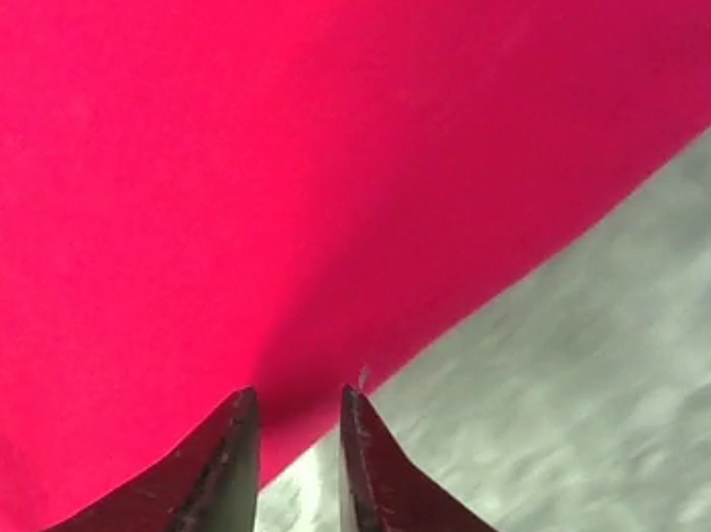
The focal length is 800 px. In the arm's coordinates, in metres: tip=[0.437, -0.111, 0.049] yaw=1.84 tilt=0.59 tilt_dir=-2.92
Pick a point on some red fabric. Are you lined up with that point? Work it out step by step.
Red fabric: pixel (68, 133)
Where the gripper would land: (299, 361)
Error right in the picture ≈ -0.047 m
Error up in the picture ≈ 0.049 m
Picture right, in the arm's axes = (cos(yaw), sin(yaw)) = (cos(1.84), sin(1.84)) = (-0.266, 0.964)
Picture up, in the arm's axes = (-sin(yaw), cos(yaw)) = (-0.964, -0.266)
Move = error right × picture right + error up × picture up = -0.047 × (-0.266, 0.964) + 0.049 × (-0.964, -0.266) = (-0.035, -0.058) m
Target = tip + move = (0.437, -0.111) + (-0.035, -0.058) = (0.402, -0.169) m
Distance to move = √((-0.035)² + (-0.058)²) = 0.068 m
Lined up (within 0.02 m)? 0.068 ≥ 0.02, so no
